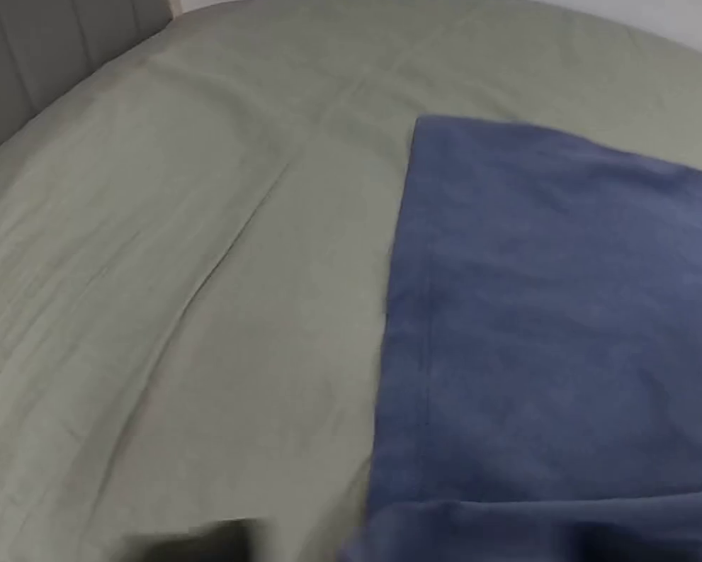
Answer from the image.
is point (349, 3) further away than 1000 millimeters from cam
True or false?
false
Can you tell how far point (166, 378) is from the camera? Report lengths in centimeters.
16.2 centimeters
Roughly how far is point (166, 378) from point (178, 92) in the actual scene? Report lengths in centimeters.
34.2 centimeters
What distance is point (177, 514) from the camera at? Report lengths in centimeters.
12.4 centimeters
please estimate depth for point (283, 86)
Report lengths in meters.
0.345 meters
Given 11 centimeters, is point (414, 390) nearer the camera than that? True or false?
false
